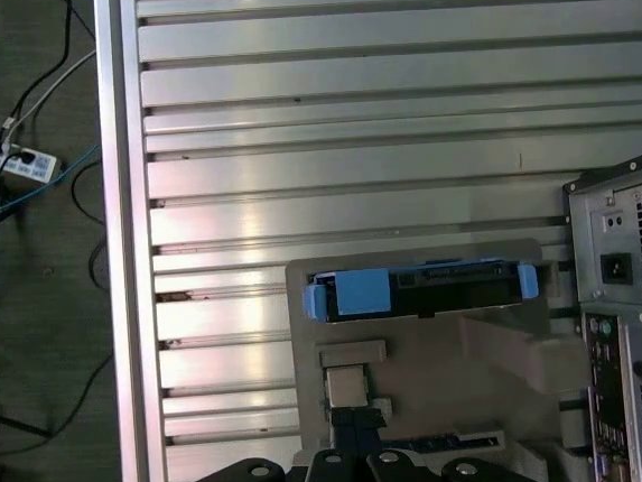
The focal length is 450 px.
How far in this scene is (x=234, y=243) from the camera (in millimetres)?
380

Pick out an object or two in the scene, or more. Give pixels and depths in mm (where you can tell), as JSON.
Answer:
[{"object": "tray", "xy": [496, 363]}, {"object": "small silver square chip", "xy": [345, 385], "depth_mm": 353}, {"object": "disk", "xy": [362, 292], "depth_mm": 216}]

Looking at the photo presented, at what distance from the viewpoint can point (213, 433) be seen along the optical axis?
367 mm

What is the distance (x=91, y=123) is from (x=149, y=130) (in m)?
1.01

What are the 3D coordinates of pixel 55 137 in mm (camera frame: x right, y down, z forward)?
(-733, -286, 1234)

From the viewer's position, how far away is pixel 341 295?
0.22 m

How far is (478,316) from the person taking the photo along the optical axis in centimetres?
37.0

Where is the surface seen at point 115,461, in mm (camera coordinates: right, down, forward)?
(-549, 589, 1163)

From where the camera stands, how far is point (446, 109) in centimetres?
39.0

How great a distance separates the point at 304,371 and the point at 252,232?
0.406 ft

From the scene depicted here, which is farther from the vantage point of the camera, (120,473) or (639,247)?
(120,473)

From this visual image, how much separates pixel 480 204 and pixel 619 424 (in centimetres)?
19.9

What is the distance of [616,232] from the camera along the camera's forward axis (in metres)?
0.34

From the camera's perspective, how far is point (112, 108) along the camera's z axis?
383 mm

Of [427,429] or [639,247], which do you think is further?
[427,429]

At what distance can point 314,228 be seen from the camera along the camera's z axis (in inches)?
14.98

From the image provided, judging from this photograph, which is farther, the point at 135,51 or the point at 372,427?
the point at 135,51

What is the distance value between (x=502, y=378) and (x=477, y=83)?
0.26 metres
